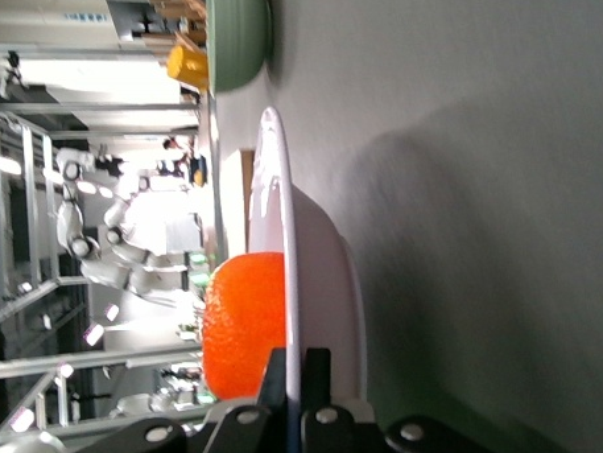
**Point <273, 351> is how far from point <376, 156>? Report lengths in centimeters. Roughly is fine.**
Around 11 cm.

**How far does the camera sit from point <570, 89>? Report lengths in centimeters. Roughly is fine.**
Around 11 cm.

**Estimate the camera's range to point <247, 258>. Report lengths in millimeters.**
Around 220 mm.

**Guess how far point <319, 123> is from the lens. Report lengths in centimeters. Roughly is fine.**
Around 33 cm.

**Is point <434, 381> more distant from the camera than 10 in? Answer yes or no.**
No.

